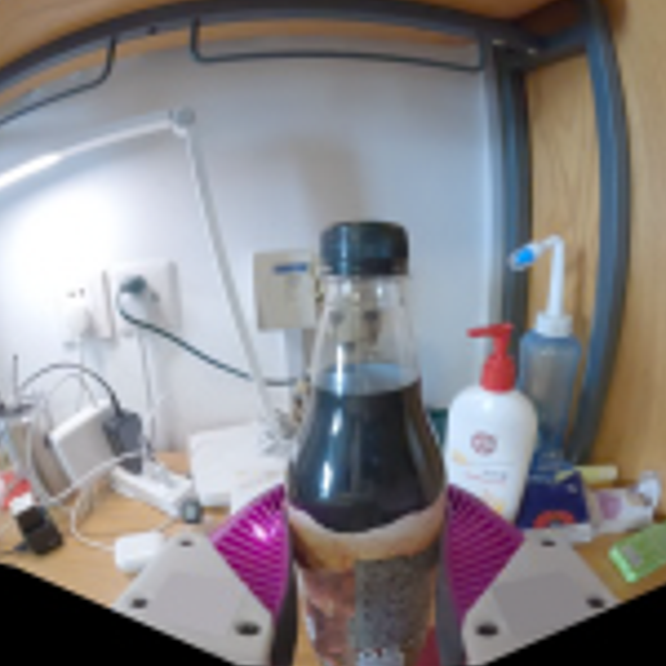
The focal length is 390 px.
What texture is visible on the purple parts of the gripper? Rows of fine parallel ridges.
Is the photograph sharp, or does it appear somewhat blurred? The photograph appears somewhat blurred, with little fine detail visible.
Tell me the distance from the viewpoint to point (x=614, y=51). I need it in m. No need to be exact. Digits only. 0.22
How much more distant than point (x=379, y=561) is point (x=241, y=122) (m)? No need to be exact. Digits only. 0.31
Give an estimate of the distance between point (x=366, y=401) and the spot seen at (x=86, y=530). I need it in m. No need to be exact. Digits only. 0.41
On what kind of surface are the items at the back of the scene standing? They are standing on a light brown, wood-coloured desktop.
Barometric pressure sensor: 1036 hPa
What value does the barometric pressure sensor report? 1036 hPa.
